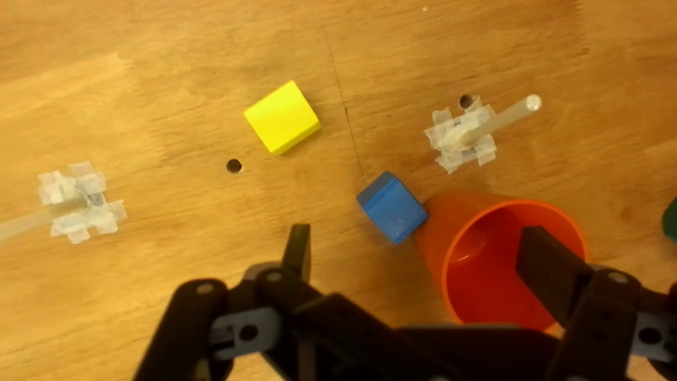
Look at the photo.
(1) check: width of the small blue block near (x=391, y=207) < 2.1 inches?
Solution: Yep
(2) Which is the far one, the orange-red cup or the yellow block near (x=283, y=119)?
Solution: The orange-red cup
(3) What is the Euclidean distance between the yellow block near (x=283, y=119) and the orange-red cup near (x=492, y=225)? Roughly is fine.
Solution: 6 inches
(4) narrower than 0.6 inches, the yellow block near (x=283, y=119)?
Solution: Nope
